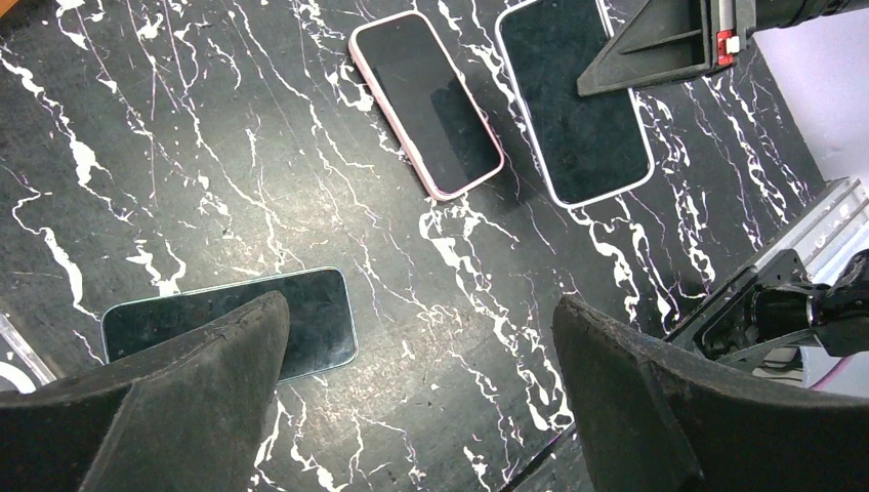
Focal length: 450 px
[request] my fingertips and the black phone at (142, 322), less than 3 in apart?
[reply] No
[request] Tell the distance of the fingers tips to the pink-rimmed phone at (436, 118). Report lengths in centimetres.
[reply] 24.0 cm
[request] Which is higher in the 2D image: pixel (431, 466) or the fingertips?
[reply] The fingertips
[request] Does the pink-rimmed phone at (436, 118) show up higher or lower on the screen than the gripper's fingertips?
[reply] Higher
